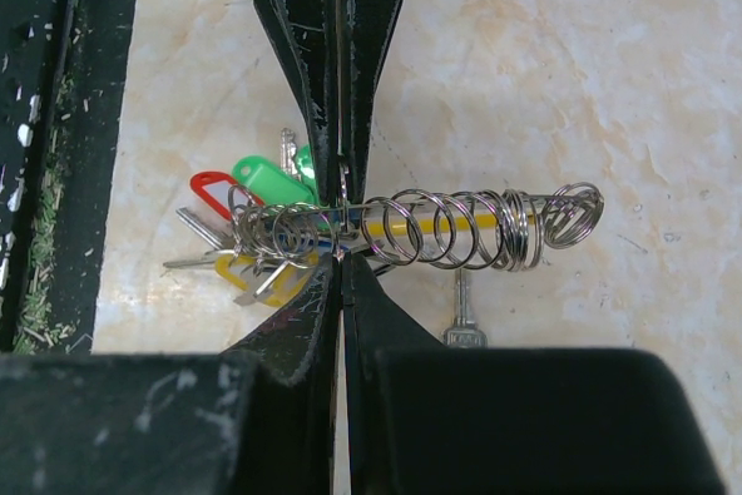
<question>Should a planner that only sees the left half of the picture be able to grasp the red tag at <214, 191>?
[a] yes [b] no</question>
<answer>a</answer>
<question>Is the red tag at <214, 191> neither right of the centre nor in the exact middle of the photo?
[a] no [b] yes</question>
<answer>b</answer>
